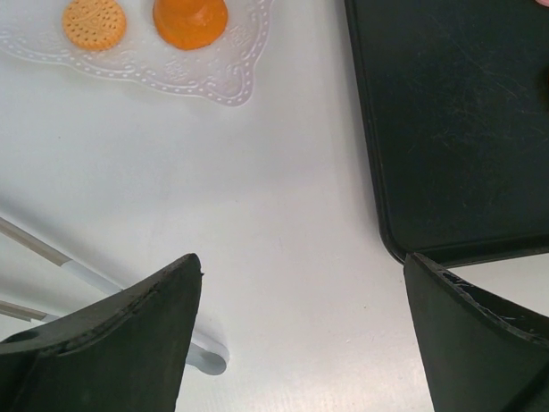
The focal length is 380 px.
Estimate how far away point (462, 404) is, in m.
0.096
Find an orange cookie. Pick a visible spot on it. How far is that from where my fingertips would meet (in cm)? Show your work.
Where the fingertips would meet: at (303, 261), depth ~ 14.9 cm
Orange cookie: at (93, 17), depth ~ 31.0 cm
Forward = object depth - fingertip depth = 31.0 - 14.9 = 16.1 cm
Right of the fingertips ~ -17.3 cm
Down from the fingertips ~ -18.0 cm
Total distance = sqrt(forward**2 + right**2 + down**2) = sqrt(16.1**2 + (-17.3)**2 + (-18.0)**2) = 29.7 cm
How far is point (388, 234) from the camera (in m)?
0.309
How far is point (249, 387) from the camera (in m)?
0.310
